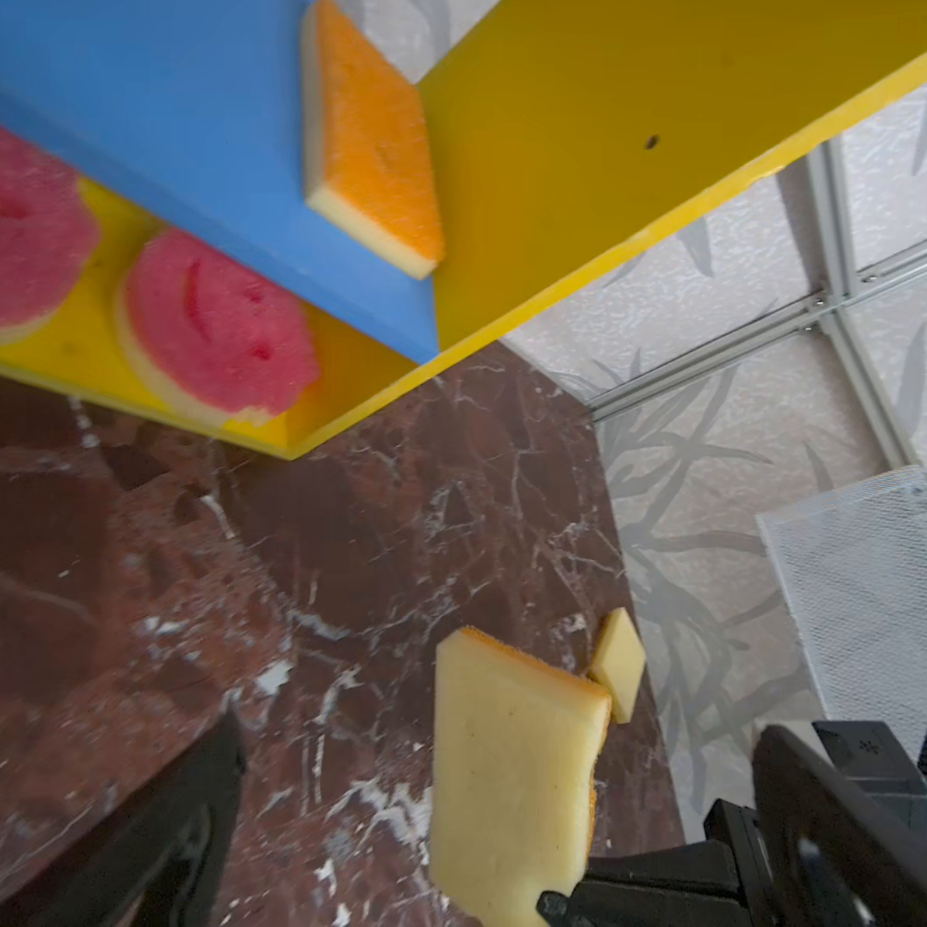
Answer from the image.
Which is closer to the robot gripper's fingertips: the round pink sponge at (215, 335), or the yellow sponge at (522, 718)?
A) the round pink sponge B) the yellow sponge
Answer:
B) the yellow sponge
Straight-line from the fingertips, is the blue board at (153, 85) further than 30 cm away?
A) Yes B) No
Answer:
B) No
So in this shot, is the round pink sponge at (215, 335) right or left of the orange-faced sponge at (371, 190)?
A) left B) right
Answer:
A) left
